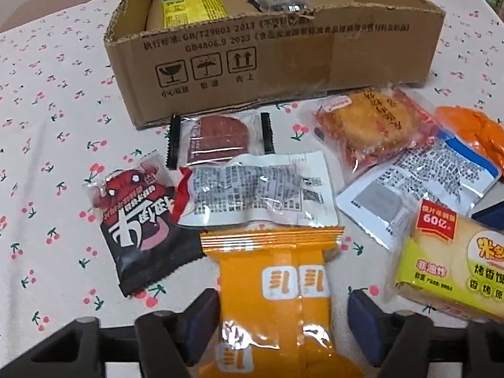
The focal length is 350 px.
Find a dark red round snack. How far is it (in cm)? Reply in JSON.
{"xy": [218, 137], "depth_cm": 23.4}
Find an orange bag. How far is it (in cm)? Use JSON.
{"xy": [481, 133], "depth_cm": 23.4}
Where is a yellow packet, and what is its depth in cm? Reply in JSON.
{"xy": [202, 6], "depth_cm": 30.3}
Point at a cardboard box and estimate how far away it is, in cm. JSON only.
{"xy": [371, 30], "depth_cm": 22.4}
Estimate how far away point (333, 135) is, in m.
0.229
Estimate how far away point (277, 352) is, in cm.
13.4
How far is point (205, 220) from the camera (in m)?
0.189
